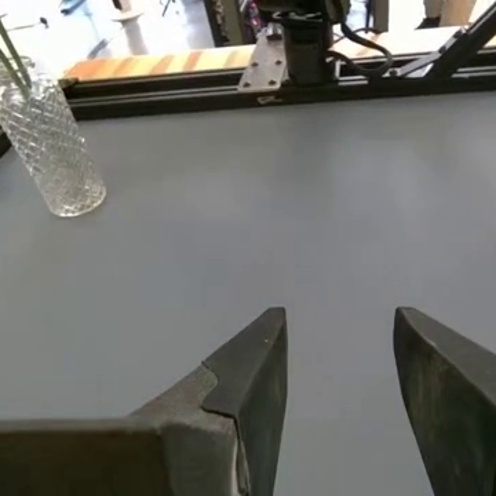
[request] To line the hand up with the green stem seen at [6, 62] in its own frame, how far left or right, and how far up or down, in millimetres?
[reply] left 240 and up 77
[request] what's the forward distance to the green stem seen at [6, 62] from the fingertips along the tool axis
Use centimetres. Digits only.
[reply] 27.8
